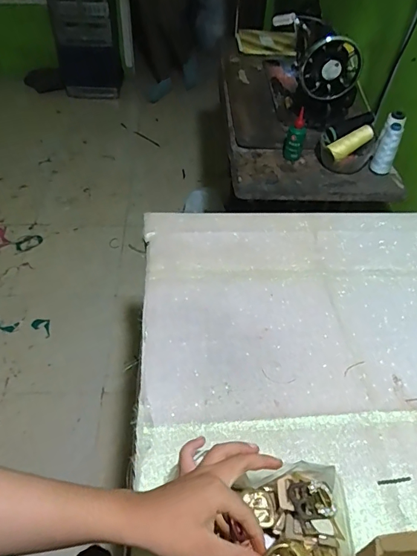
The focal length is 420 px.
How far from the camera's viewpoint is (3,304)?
1582 mm

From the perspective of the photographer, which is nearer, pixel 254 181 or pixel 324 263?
pixel 324 263

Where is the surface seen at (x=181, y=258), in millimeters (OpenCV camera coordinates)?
(-50, -35, 773)

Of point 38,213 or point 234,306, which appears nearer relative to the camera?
point 234,306

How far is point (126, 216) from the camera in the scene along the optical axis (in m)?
2.052

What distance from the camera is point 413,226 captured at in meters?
0.828

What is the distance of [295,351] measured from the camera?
0.651 metres

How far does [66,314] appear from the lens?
158.2 centimetres

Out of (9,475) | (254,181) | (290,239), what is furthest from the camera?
(254,181)

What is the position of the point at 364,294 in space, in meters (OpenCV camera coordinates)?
(0.270, 0.029, 0.733)

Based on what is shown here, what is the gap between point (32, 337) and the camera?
151.2cm

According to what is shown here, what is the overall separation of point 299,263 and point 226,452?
434 millimetres

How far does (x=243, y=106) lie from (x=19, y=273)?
1.135 meters

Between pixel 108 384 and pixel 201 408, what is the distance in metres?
0.885

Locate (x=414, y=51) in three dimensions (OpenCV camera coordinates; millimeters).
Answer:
(454, -499, 936)

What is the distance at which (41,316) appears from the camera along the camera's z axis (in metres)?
1.561

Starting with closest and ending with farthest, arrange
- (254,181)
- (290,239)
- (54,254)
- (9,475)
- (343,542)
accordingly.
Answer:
(9,475), (343,542), (290,239), (254,181), (54,254)

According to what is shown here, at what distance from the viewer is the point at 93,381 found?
139.6 centimetres

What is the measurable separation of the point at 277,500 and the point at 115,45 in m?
2.561

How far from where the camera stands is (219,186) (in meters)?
1.757

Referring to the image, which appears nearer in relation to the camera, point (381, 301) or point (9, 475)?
point (9, 475)

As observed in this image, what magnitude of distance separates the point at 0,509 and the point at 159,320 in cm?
37.4

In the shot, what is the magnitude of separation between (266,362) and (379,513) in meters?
0.235
